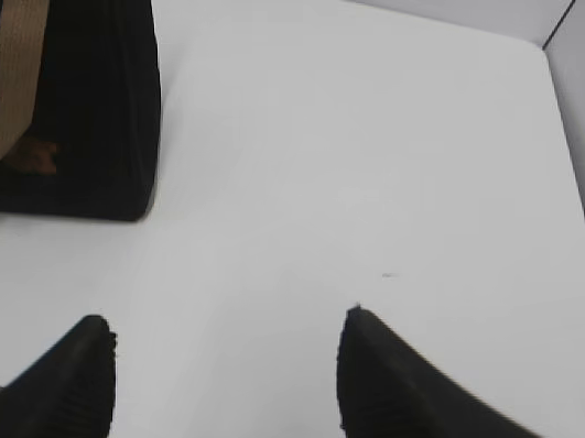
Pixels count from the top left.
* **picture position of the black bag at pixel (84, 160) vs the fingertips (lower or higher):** Higher.
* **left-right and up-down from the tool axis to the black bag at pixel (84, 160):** 10.1 centimeters to the left / 3.5 centimeters down.
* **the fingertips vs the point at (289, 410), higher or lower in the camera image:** Higher.
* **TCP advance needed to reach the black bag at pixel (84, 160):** 28.9 centimeters.
